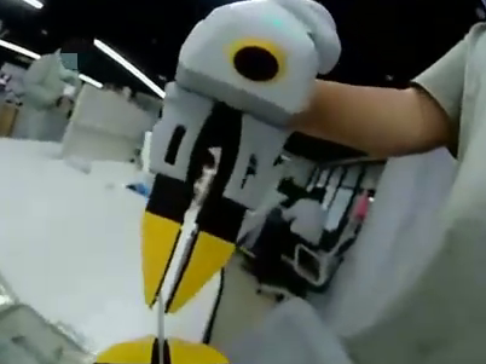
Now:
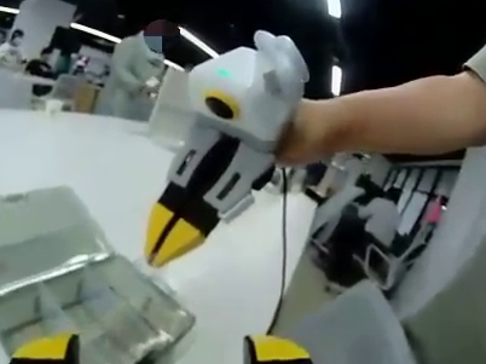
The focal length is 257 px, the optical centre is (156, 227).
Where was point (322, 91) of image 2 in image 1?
hidden
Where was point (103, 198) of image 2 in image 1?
[11, 234]
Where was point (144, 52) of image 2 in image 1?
[58, 70]
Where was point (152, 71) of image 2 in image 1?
[66, 90]
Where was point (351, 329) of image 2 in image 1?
[283, 353]
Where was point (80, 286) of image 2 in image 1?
out of view
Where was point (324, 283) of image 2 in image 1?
[255, 286]
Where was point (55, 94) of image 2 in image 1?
out of view
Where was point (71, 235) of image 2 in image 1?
out of view
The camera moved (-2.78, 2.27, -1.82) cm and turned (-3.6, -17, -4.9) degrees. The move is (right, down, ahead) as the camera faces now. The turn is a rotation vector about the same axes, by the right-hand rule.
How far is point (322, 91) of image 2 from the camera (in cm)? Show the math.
Match in image 1: hidden, so can't triangulate
Depth ≈ 354.6 cm
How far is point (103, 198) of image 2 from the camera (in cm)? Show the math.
Match in image 1: (11, 234)
Lens distortion: too large to triangulate
Depth ≈ 49.7 cm
